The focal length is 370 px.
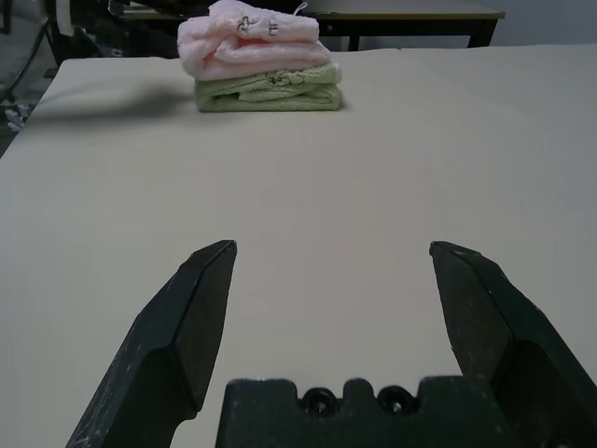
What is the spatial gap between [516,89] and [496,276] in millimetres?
639

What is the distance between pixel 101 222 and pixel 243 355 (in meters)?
0.152

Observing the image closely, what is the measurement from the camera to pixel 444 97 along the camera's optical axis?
0.539 m

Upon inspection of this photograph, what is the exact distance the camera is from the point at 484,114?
49.5cm

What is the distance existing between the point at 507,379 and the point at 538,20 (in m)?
1.681

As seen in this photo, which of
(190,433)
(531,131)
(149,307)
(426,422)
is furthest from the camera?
(531,131)

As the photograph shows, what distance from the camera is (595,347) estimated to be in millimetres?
201

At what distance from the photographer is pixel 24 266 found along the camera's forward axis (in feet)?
0.738

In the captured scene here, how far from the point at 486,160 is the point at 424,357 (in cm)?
27.2

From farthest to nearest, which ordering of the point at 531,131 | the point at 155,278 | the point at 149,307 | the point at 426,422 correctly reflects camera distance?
the point at 531,131, the point at 155,278, the point at 149,307, the point at 426,422

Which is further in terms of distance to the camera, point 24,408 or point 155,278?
point 155,278

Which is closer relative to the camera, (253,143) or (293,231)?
(293,231)

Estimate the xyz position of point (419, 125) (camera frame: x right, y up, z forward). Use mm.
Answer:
(153, 122, 445)

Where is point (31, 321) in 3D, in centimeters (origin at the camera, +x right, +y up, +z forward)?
(-14.1, -5.1, 19.3)

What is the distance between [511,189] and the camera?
335mm

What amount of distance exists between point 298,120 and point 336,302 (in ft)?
0.911

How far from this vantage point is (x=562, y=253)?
0.265 m

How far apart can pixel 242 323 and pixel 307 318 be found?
36 millimetres

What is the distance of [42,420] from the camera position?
155 mm

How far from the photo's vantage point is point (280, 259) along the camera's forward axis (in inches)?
9.43

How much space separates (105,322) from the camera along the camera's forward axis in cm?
19.5

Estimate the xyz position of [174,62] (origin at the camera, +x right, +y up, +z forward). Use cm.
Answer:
(-19.8, 27.2, 60.2)
